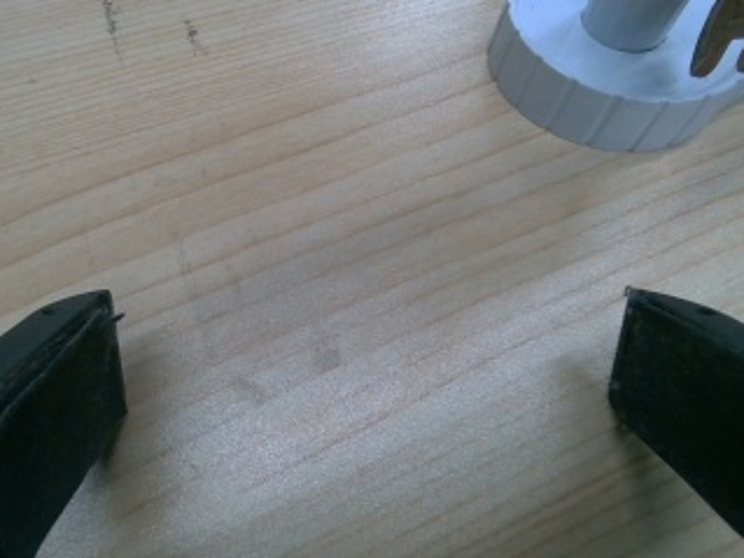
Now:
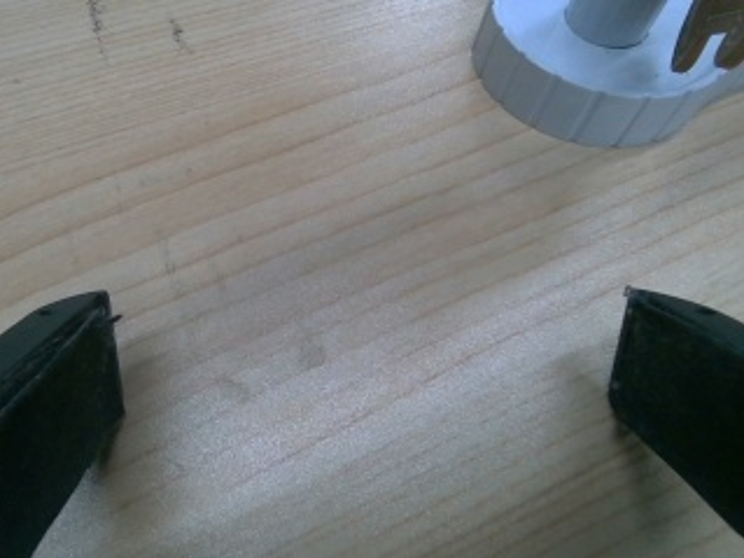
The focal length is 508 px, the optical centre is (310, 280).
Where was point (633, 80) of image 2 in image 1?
[651, 84]
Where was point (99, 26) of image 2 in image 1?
[114, 27]
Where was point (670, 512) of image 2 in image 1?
[688, 520]
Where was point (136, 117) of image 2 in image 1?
[151, 118]
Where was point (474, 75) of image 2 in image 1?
[490, 78]
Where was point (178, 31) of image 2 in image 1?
[193, 32]
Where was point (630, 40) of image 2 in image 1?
[648, 45]
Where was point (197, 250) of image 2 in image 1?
[212, 252]
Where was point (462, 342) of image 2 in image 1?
[478, 346]
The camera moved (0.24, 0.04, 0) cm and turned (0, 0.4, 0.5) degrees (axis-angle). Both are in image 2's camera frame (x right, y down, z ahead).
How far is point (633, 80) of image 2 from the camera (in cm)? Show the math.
Same point in image 1: (651, 84)
Lens distortion: small
With the camera's turn undone = (651, 84) rotated by (0, -0.4, -0.5) degrees = (644, 82)
Disparity in x = 644 - 633 = 11 px
Pixels from centre = 644 - 310 = 334 px
Depth = (focal length × move right - pixels from centre × move ahead) / disparity = (508 × 0.24 - 334 × 0) / 11 = (121.92 - 0) / 11 = 121.92 / 11 = 11.1 cm
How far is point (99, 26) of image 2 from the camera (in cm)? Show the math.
Same point in image 1: (114, 27)
Lens distortion: small
With the camera's turn undone = (114, 27) rotated by (0, -0.4, -0.5) degrees = (108, 28)
Disparity in x = 108 - 99 = 9 px, too small to triangulate
Depth by eye ≈ 14.3 cm
